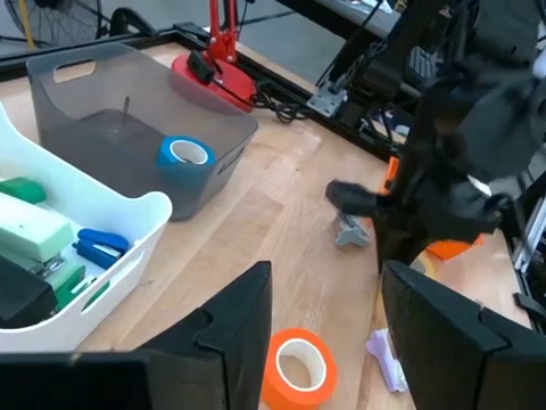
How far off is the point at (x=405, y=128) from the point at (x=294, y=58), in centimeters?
274.4 cm
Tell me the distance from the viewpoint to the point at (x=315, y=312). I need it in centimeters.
35.4 cm
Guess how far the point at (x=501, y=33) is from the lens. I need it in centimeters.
29.3 cm
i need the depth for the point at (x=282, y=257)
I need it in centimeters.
39.4 cm
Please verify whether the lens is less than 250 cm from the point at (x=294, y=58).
no
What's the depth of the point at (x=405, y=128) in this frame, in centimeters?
82.1 cm
